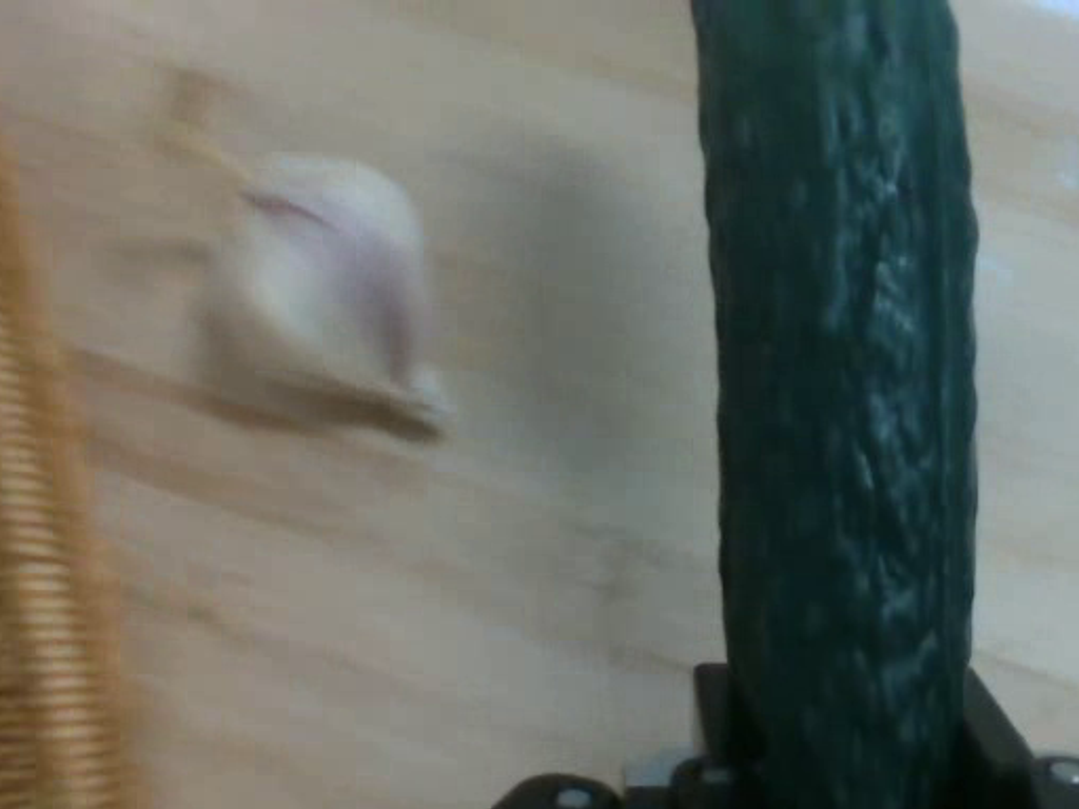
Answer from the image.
camera range to the garlic bulb = 24.8 cm
grip width for the garlic bulb = 4.2 cm
